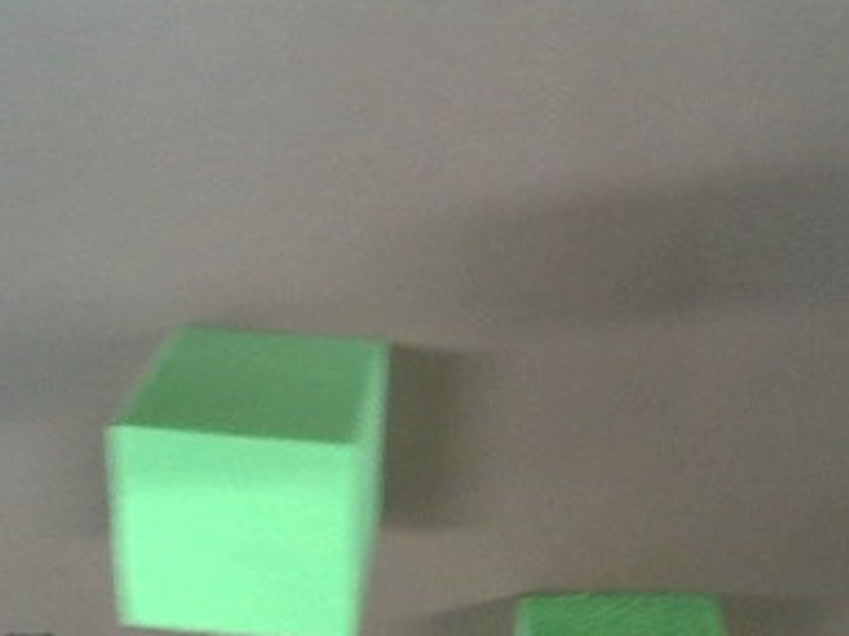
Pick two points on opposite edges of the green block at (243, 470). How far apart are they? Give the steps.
True size ≈ 8.1 cm
Edge pixels: (230, 633), (255, 333)
Size in pixels = √((255 − 230)² + (633 − 333)²) = 301 px
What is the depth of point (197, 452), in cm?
25.7
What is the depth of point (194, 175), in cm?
29.3
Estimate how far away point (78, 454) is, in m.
0.327
